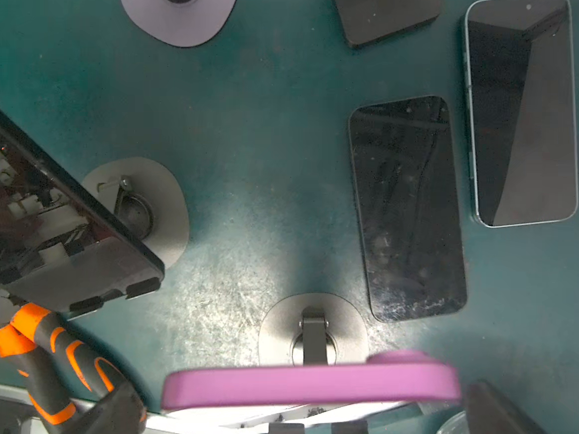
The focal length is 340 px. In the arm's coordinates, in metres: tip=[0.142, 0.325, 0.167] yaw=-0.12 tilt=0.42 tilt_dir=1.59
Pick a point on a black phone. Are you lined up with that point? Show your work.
Black phone: at (401, 139)
Spot straight below the gripper: (308, 272)
Error right in the image ≈ 0.066 m
Error up in the image ≈ 0.091 m
Image right, in the arm's axes = (cos(yaw), sin(yaw)) = (cos(-0.12), sin(-0.12)) = (0.993, -0.120)
Image up, in the arm's axes = (-sin(yaw), cos(yaw)) = (0.120, 0.993)
Move = error right · image right + error up · image up = 0.066 · (0.993, -0.120) + 0.091 · (0.120, 0.993) = (0.076, 0.082) m
Target = tip + move = (0.142, 0.325) + (0.076, 0.082) = (0.218, 0.407) m
Distance to move = √(0.076² + 0.082²) = 0.112 m
Lined up (within 0.02 m)? 0.112 ≥ 0.02, so no
